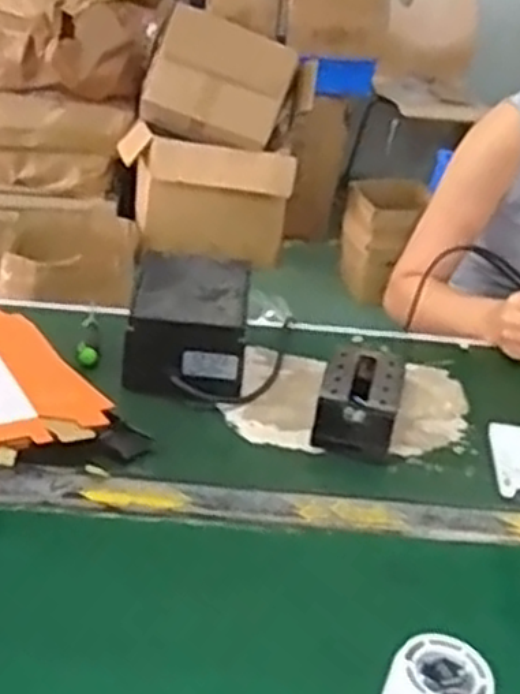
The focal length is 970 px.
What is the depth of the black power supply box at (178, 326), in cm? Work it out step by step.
Opposite edges: (168, 254), (168, 396)
True size ≈ 13.9 cm
Size in the image = 396 - 254 = 142 px
Depth = focal length · true size / size in the image = 970 · 13.9 / 142 = 95.0 cm
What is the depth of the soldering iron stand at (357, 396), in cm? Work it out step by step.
Opposite edges: (372, 347), (346, 454)
True size ≈ 9.7 cm
Size in the image = √((372 - 346)² + (454 - 347)²) = 110 px
Depth = focal length · true size / size in the image = 970 · 9.7 / 110 = 85.5 cm
